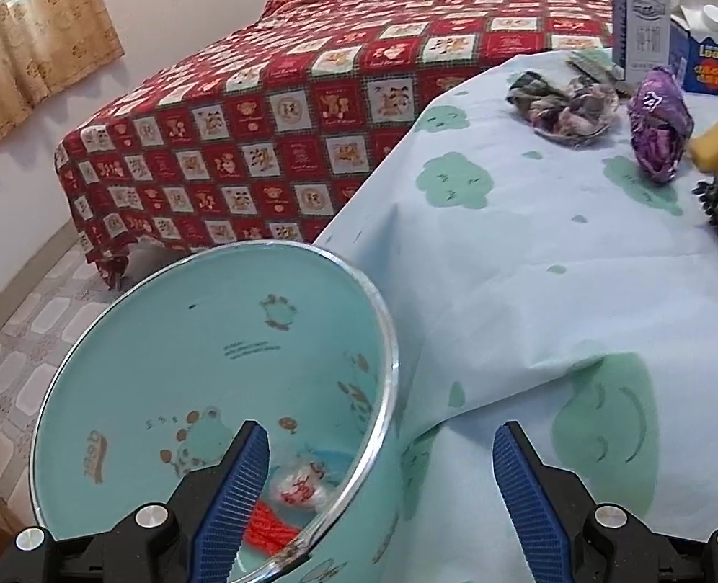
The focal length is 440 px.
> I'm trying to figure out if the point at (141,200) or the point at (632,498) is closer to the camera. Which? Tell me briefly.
That would be the point at (632,498).
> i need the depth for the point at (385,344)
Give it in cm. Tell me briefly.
It's roughly 19.5 cm from the lens.
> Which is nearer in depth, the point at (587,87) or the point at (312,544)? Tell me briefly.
Going with the point at (312,544).
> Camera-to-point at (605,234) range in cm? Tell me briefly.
That's 20.2 cm.
